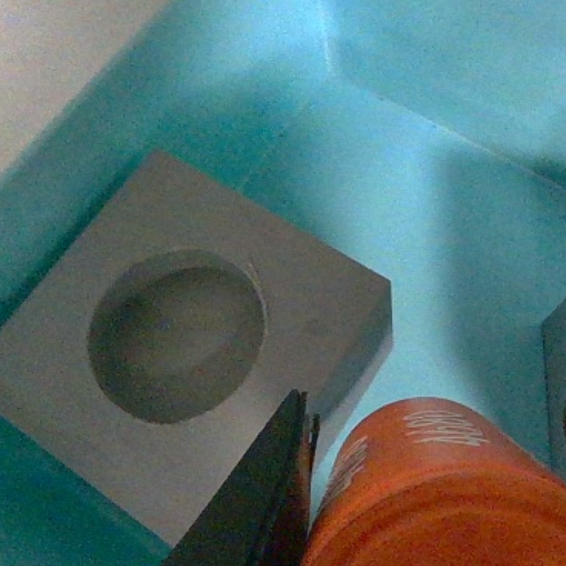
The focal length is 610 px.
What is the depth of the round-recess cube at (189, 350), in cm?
17.0
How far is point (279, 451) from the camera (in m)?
0.08
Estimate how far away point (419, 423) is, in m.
0.10
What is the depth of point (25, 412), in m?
0.17
